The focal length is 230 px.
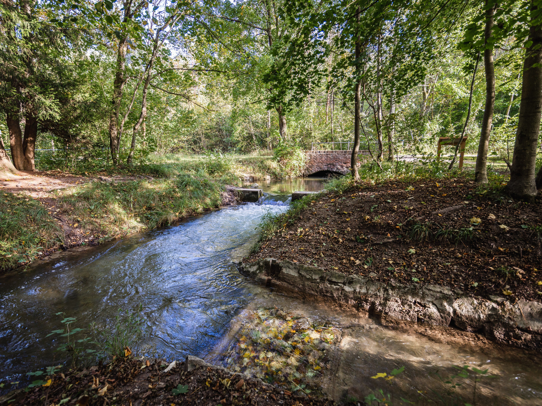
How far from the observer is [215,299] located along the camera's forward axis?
350 cm

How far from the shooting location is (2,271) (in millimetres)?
4051

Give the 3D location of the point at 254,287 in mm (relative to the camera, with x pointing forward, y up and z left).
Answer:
(3748, -1378, 286)

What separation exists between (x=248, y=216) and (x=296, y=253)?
171 inches

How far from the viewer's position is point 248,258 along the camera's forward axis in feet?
14.7

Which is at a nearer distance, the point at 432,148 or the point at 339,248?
the point at 339,248

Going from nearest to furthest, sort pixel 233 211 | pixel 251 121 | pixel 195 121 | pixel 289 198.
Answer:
pixel 233 211
pixel 289 198
pixel 195 121
pixel 251 121

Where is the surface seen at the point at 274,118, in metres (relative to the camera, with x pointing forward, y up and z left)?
(22.98, 8.40, -0.30)

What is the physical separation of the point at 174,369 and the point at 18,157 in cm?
1013

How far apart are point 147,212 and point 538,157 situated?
12432 millimetres

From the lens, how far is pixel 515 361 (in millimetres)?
2194

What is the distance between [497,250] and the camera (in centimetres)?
306

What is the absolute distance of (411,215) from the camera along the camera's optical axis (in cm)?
411

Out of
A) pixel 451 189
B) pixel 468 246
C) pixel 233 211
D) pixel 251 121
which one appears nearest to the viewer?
pixel 468 246

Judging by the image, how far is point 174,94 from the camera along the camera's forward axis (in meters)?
11.5

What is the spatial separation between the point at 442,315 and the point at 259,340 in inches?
81.0

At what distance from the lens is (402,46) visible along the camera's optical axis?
496cm

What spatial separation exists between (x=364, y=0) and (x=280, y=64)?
4.43ft

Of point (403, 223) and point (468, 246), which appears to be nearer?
point (468, 246)

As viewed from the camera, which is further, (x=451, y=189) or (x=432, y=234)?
(x=451, y=189)

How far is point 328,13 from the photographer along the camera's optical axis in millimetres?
3033

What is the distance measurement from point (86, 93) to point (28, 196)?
14.7 ft

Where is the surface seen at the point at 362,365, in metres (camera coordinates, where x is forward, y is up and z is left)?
(2.16, -1.50, -0.83)
